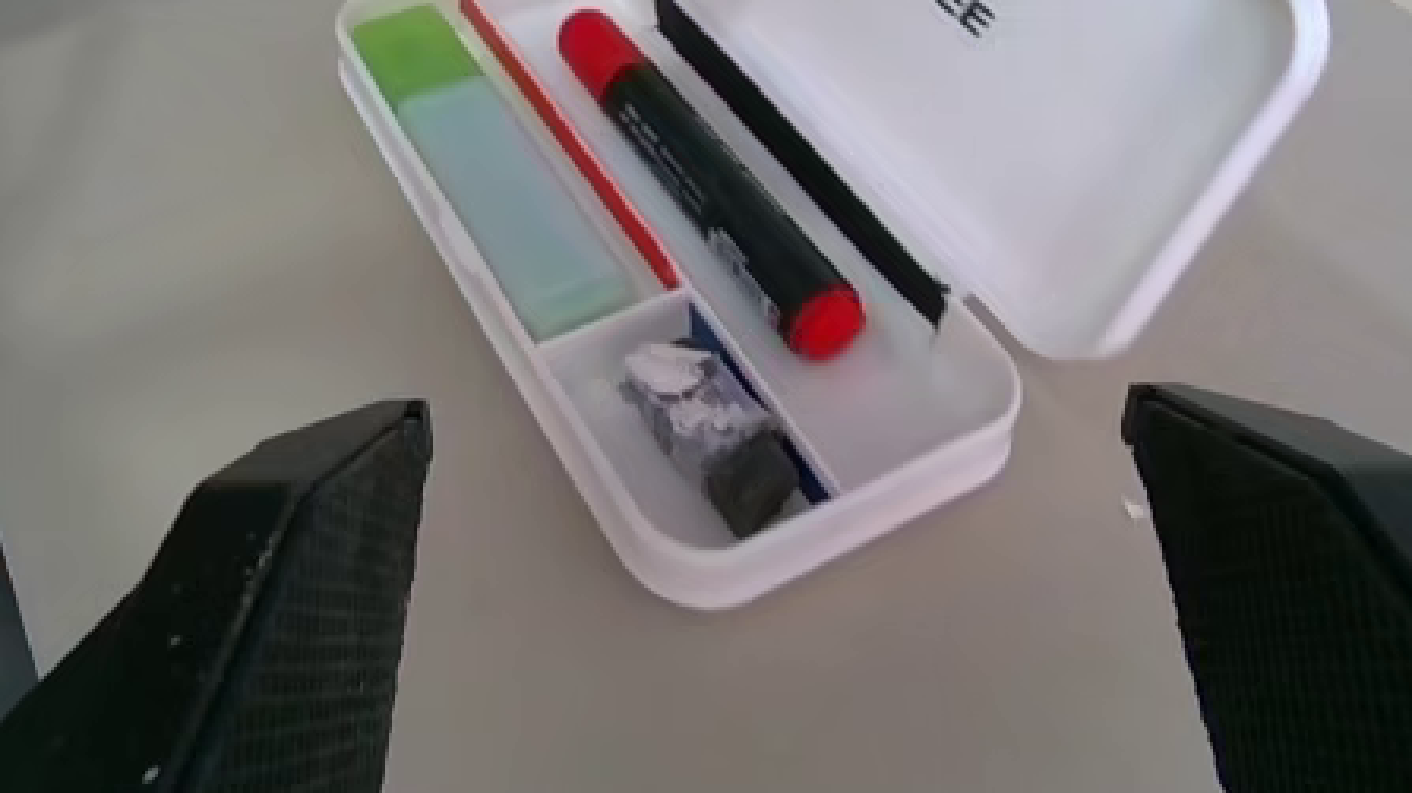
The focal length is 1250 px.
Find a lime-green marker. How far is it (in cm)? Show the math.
Position in the image: (557, 266)
Edges: (446, 194), (532, 141)
Apparent size = √((532 - 446)² + (194 - 141)²) = 101 px
Real size ≈ 2.4 cm
Depth = focal length · real size / apparent size = 1250 · 2.4 / 101 = 29.7 cm
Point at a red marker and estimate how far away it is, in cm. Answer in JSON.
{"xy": [797, 282], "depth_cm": 26.3}
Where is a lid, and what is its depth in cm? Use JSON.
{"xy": [1021, 30], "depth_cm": 25.2}
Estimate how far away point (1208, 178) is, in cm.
21.8
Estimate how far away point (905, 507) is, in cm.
24.0
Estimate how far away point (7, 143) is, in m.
0.319
